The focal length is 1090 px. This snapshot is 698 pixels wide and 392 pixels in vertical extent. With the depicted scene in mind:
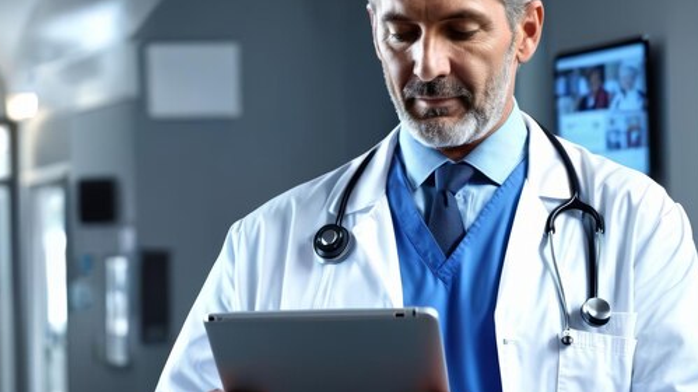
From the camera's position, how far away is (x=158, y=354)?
3645mm

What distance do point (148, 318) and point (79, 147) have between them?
640mm

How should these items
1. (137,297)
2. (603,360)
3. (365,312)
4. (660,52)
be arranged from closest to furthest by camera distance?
(365,312)
(603,360)
(660,52)
(137,297)

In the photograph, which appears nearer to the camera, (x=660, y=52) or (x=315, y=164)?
(x=660, y=52)

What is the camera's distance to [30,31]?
381 centimetres

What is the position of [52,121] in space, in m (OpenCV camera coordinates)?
(-1.03, -0.26, 3.79)

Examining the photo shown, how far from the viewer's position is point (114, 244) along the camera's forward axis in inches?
146

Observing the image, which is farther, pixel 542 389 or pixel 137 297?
pixel 137 297

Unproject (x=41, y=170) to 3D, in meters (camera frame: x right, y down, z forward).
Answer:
(-1.08, -0.09, 3.84)

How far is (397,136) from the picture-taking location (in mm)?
1426

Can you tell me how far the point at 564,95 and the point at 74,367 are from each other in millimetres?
1905

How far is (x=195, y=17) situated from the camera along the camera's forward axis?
367 cm

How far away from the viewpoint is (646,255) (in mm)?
1212

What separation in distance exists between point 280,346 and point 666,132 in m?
1.86

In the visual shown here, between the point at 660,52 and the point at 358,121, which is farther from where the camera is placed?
the point at 358,121

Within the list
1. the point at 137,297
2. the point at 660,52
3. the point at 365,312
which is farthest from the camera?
the point at 137,297

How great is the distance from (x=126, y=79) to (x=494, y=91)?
258 centimetres

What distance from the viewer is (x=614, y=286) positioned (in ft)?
4.01

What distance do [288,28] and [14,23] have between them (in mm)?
963

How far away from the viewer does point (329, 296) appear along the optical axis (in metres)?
1.31

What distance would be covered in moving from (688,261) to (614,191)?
0.13 meters

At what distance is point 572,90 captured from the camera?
2.98m

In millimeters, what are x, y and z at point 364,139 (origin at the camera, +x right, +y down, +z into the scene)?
(54, -197, 3783)
